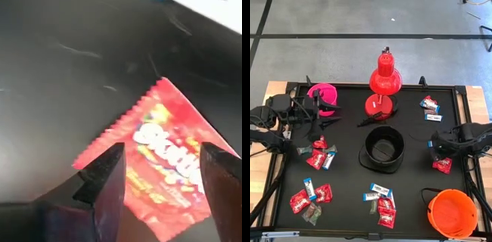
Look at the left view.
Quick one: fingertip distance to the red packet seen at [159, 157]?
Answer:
34mm
